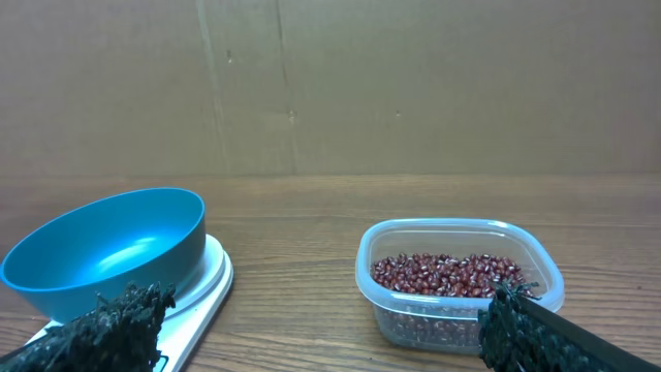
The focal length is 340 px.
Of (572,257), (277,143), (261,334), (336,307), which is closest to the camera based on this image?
(261,334)

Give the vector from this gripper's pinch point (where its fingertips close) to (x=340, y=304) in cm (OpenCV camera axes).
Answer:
(1.3, 8.8, 24.8)

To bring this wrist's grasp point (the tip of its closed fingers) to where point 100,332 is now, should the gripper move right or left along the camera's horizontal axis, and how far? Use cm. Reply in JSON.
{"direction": "left", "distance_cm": 4.8}

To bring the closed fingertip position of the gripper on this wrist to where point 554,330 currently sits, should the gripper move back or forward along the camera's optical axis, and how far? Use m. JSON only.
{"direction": "back", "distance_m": 0.025}

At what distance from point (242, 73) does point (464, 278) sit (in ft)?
1.605

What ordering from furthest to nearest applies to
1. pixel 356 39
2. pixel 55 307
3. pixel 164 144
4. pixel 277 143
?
pixel 164 144 → pixel 277 143 → pixel 356 39 → pixel 55 307

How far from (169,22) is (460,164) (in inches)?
22.28

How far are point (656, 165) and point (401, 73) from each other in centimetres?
44.2

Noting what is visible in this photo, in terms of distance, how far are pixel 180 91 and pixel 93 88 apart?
186mm

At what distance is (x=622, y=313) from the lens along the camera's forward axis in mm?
304

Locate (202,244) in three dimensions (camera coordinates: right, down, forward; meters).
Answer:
(-0.124, 0.060, 0.333)

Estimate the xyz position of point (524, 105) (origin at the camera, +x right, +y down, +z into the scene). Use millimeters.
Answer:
(318, -127, 540)

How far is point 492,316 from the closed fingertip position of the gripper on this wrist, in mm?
47

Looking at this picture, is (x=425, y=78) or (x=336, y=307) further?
(x=425, y=78)

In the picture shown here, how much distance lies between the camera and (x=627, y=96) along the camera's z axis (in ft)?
1.674

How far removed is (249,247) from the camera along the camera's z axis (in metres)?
0.448

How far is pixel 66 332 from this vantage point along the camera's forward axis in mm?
65

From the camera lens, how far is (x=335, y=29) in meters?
0.540

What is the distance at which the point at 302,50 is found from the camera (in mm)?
561

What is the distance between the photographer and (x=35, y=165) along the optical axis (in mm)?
753

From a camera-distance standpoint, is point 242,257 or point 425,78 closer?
point 242,257

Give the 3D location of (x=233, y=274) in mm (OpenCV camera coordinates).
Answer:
(-112, 107, 399)

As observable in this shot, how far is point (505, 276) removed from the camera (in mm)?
301

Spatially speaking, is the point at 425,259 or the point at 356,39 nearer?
the point at 425,259

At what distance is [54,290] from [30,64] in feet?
2.117

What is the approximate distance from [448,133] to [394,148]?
0.315ft

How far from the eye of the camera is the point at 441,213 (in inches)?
19.09
